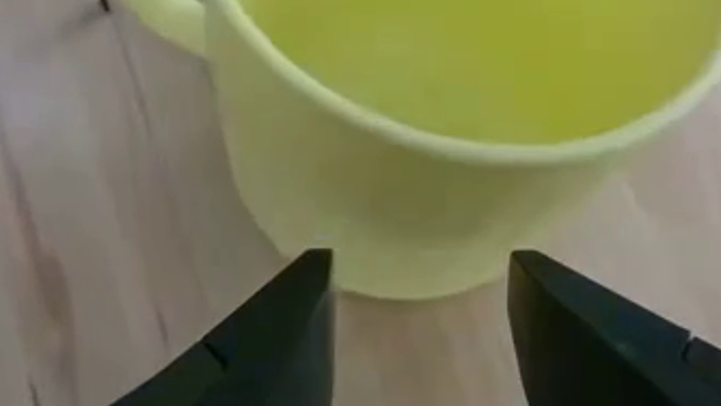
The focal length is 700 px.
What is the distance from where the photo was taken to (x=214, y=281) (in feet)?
1.045

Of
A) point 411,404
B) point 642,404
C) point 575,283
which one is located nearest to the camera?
point 642,404

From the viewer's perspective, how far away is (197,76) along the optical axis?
1.171 feet

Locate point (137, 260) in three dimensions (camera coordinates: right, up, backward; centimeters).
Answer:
(-10.0, -2.5, -31.8)

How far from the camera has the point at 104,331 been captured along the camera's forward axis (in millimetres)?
305

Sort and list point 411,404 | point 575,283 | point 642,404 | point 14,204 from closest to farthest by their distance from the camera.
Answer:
1. point 642,404
2. point 575,283
3. point 411,404
4. point 14,204

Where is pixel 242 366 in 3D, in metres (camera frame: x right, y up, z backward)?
(-0.011, -0.015, -0.069)

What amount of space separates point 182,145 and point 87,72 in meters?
0.064

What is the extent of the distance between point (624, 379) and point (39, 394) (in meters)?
0.277

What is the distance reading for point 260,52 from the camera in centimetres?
9.3

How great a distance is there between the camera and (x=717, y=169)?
19.8 centimetres

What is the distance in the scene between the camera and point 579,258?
18.3 cm

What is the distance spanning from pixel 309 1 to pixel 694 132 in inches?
4.73

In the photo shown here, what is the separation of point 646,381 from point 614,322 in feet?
0.044

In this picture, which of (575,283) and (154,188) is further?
(154,188)

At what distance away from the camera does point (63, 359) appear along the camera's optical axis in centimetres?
29.9

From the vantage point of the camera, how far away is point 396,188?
0.104 meters

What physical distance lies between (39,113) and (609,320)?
0.321 m

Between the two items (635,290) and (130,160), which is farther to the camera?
(130,160)

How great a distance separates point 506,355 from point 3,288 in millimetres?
233

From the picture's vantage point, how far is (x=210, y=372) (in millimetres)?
67

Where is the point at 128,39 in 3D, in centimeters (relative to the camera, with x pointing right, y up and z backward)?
(-12.0, 8.5, -36.1)

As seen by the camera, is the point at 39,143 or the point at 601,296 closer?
the point at 601,296
